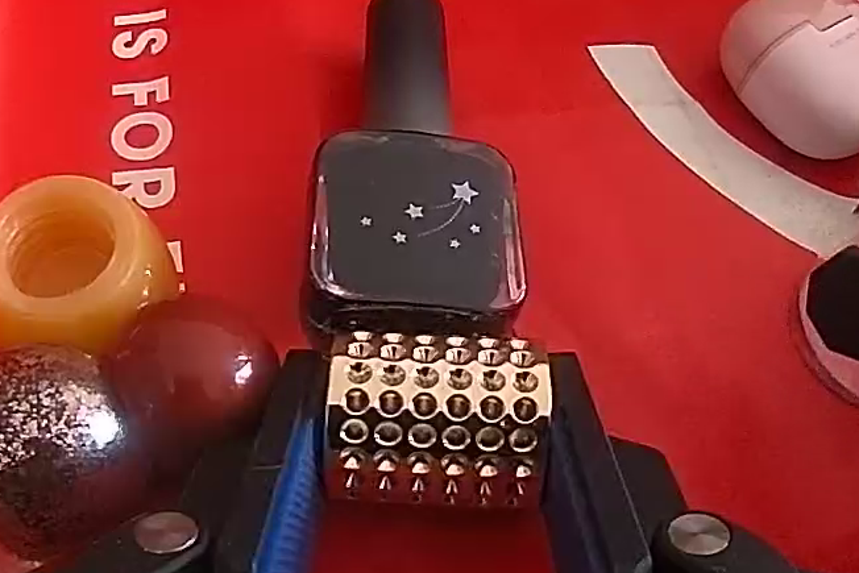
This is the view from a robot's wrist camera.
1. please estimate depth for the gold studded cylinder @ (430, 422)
10.2 centimetres
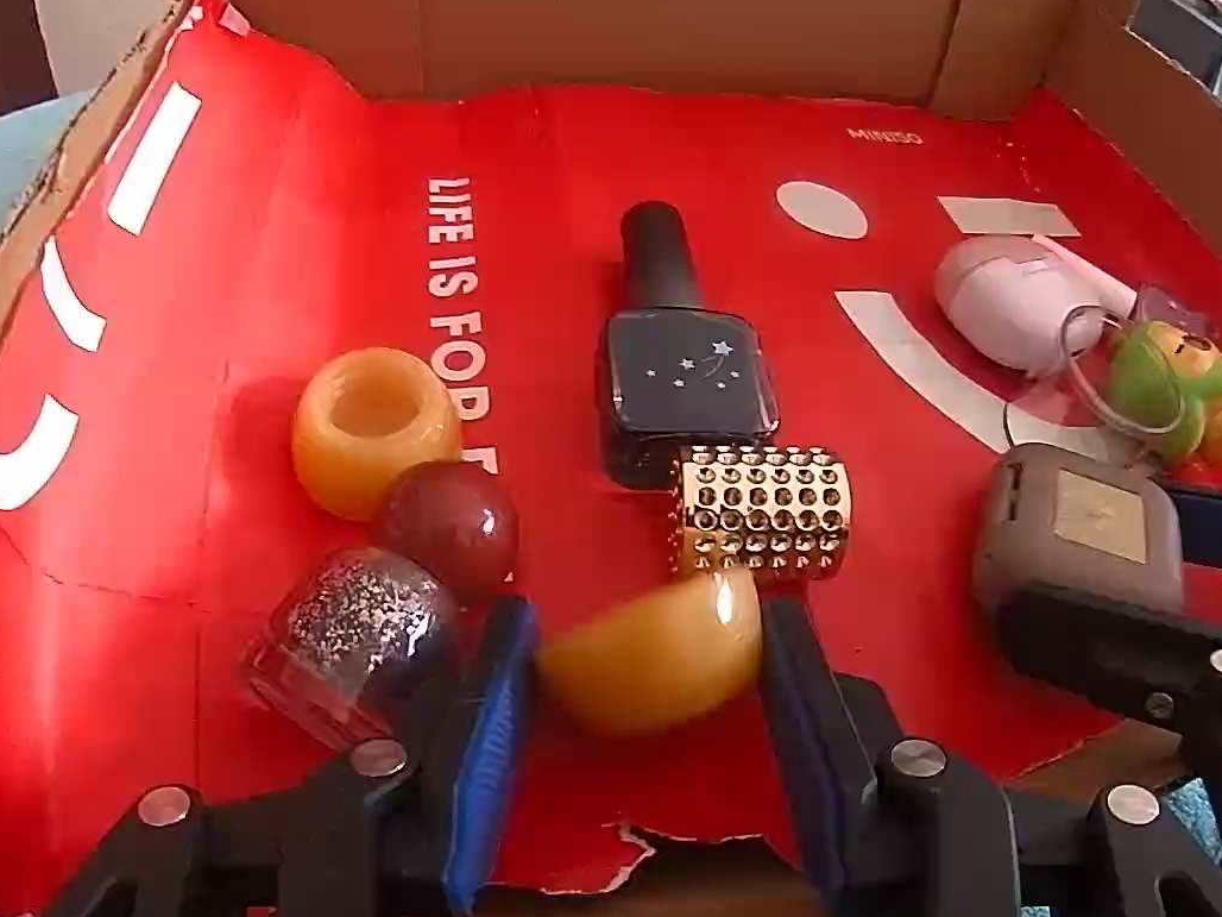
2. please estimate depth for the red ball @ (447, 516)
11.9 centimetres
